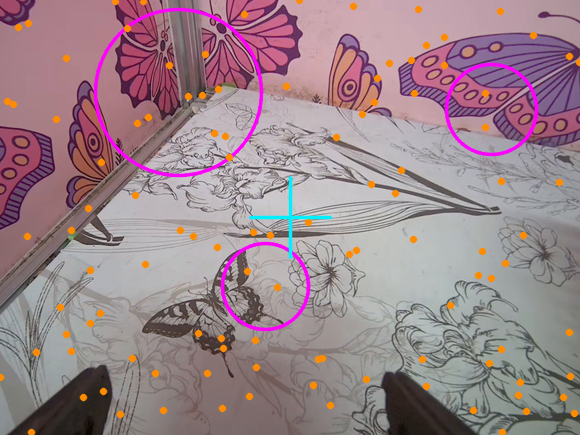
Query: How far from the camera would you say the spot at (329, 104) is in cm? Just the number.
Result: 44
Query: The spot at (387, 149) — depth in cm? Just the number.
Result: 35
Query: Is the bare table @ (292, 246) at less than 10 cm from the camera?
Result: nope
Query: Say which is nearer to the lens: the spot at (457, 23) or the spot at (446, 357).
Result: spot at (446, 357)
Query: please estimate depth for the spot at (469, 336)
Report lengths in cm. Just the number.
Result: 21
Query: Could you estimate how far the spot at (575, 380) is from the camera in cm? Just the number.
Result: 20
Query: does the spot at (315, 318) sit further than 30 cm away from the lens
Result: nope
